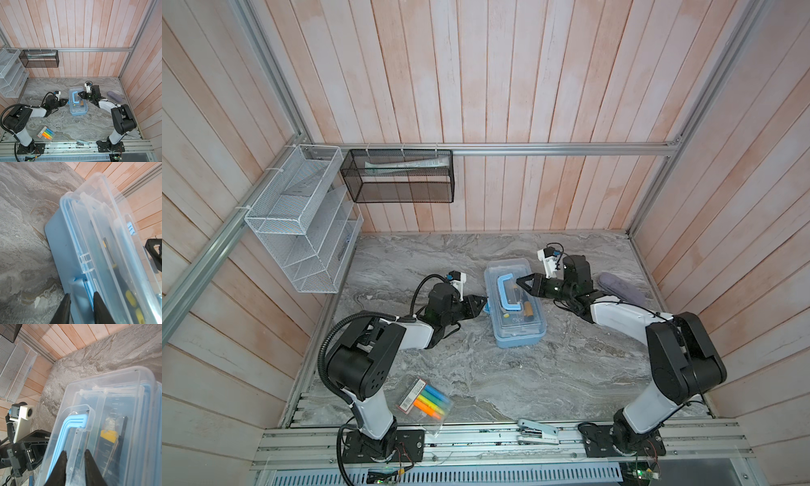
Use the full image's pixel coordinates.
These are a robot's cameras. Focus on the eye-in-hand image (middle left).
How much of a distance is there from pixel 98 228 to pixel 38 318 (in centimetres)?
13.8

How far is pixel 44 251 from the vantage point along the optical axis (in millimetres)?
162

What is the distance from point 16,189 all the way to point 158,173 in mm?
767

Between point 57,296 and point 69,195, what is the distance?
0.487ft

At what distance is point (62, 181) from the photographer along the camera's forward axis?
28.1 cm

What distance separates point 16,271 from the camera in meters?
0.122

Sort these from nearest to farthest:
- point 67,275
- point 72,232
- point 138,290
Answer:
point 138,290 → point 72,232 → point 67,275

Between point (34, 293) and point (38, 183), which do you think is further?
point (38, 183)

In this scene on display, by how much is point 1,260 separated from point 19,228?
5.2cm

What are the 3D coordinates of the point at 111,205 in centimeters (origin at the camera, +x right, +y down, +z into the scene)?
(3.3, -3.8, 10.0)

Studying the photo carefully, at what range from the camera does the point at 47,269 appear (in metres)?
0.154

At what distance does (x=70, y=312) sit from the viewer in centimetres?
15.0

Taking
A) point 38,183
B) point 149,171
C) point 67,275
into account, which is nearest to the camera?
point 67,275

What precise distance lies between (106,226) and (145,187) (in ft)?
2.362

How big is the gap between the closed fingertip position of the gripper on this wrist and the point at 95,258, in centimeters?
4.4

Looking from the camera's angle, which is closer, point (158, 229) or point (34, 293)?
point (34, 293)

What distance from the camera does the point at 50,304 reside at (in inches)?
5.44

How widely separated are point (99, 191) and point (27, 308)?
16.4 centimetres

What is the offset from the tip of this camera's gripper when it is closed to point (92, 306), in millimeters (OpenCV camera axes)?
(13, 11, 4)

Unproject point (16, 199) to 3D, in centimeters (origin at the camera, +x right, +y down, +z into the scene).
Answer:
(-11.1, -7.0, 15.9)

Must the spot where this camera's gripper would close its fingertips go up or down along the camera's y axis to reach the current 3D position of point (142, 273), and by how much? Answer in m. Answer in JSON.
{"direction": "up", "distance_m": 0.024}

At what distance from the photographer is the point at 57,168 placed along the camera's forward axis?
0.286m

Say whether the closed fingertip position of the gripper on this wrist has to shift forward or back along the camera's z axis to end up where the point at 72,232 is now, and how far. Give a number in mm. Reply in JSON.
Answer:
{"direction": "forward", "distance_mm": 27}

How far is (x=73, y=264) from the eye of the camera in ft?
0.419

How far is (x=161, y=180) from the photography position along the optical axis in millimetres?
560

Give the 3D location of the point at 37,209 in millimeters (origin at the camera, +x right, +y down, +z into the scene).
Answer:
(-86, -63, 183)

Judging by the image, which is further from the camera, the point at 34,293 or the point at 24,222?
the point at 24,222
